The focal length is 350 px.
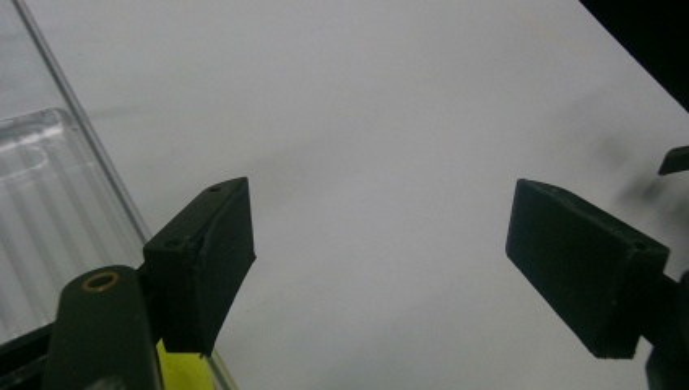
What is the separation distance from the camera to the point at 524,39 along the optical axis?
38.4 cm

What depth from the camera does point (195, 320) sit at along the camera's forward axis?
69 millimetres

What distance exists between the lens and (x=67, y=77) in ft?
0.669

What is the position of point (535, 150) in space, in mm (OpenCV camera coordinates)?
(172, -41, 317)

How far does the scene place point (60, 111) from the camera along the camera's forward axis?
19.5 cm

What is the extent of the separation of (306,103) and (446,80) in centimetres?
13.9

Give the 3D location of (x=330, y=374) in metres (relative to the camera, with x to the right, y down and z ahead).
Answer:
(-0.007, 0.095, 0.185)

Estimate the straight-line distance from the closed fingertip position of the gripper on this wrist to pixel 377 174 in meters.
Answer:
0.136

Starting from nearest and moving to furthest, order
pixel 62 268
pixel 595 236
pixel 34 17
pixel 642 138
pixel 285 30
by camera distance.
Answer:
1. pixel 595 236
2. pixel 62 268
3. pixel 34 17
4. pixel 285 30
5. pixel 642 138

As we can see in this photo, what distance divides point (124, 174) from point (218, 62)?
0.100m

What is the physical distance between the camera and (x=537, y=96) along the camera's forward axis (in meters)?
0.352

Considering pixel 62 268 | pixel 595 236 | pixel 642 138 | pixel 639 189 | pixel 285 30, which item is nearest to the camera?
pixel 595 236

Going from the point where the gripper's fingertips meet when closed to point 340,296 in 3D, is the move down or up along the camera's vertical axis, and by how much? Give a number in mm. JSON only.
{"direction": "down", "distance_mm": 51}

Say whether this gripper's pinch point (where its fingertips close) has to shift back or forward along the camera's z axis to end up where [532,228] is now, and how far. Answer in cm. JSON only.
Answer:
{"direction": "back", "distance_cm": 2.2}

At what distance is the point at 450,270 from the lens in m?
0.236

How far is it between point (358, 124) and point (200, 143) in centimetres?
11.0

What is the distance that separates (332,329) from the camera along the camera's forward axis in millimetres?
195

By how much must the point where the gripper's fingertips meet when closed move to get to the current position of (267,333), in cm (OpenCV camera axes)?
(-5.0, 6.5, 7.0)

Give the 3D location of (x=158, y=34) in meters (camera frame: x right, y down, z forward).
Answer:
(-0.125, -0.108, 0.235)

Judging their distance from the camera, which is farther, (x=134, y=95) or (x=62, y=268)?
(x=134, y=95)

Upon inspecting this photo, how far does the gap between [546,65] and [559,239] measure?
37.3cm

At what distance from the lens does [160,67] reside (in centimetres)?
22.6

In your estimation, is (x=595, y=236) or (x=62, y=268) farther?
(x=62, y=268)

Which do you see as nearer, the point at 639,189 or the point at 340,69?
the point at 340,69

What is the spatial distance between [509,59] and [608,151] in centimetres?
13.8

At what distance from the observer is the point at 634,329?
0.227 ft

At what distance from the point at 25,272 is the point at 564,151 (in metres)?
0.402
